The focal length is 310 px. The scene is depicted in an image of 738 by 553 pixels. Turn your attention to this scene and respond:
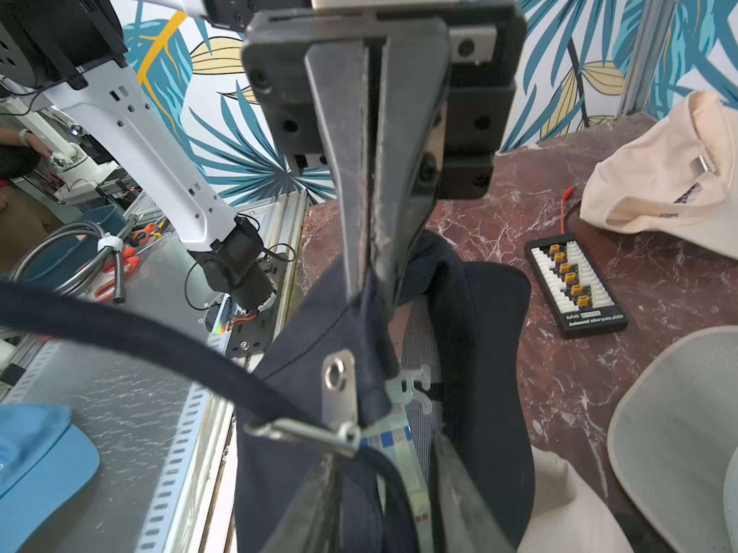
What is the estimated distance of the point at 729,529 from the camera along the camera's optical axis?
21.9 centimetres

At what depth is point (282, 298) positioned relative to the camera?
537mm

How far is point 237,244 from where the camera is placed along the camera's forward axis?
44.0cm

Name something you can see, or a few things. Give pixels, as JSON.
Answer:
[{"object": "strap", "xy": [115, 326]}, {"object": "navy cap", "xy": [471, 310]}]

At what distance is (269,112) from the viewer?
127 mm

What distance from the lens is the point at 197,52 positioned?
57.0 centimetres

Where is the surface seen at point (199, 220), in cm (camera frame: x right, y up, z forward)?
(-21.1, 6.5, 39.7)

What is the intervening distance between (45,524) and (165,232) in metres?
0.570

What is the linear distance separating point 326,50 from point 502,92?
66 mm

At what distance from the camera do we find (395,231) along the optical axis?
0.272 feet

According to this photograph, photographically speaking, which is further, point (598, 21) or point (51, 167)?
point (51, 167)

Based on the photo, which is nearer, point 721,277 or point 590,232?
point 721,277

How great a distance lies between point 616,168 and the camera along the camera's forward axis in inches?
17.79

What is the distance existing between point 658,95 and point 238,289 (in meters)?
0.834

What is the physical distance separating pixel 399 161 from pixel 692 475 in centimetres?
35.3

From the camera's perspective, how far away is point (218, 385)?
6.7 cm

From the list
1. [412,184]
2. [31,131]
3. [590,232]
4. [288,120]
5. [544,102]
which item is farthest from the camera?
[31,131]

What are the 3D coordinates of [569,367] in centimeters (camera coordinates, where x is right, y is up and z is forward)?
(22.4, -9.4, 33.6)
